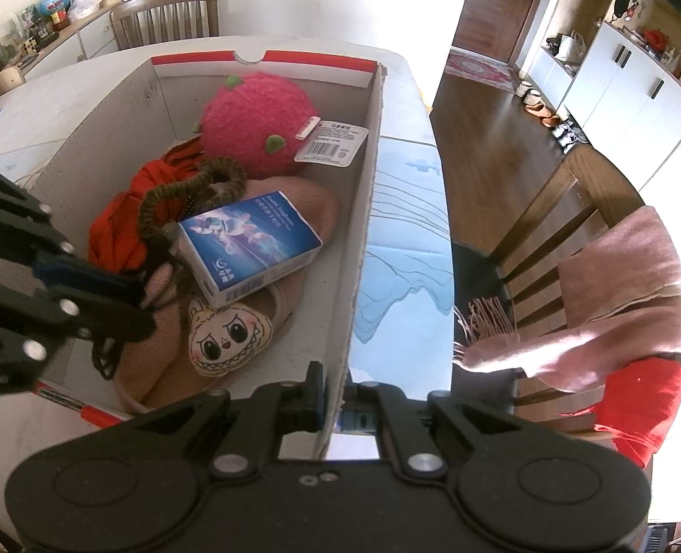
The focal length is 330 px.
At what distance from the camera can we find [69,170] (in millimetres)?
168

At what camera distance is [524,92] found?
6.354 feet

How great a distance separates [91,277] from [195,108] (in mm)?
216

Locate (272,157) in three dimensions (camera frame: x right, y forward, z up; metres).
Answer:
(-0.049, 0.224, 0.086)

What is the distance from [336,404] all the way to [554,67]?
9.362ft

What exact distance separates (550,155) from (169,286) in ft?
7.192

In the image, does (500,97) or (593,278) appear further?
(500,97)

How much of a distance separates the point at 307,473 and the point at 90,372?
0.228 meters

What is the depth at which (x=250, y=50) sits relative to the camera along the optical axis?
429 millimetres

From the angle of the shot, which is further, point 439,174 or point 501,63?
point 501,63

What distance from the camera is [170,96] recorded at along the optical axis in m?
0.257

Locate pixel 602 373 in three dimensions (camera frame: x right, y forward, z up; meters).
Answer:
(0.352, 0.324, -0.123)

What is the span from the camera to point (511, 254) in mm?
640

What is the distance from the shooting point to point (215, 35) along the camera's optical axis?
2.928 ft

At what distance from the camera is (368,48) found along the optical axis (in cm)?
46.2

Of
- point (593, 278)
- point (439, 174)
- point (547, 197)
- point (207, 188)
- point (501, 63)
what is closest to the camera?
point (207, 188)

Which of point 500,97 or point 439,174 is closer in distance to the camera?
point 439,174

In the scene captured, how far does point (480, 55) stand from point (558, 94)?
846 millimetres

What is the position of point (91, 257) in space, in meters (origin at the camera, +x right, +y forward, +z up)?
(-0.164, 0.173, 0.015)

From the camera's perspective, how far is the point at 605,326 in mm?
331

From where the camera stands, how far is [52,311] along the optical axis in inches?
3.43

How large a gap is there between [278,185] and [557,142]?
7.588 feet

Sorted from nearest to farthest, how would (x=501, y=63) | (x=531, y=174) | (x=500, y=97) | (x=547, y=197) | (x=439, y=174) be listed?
(x=439, y=174) < (x=547, y=197) < (x=531, y=174) < (x=500, y=97) < (x=501, y=63)
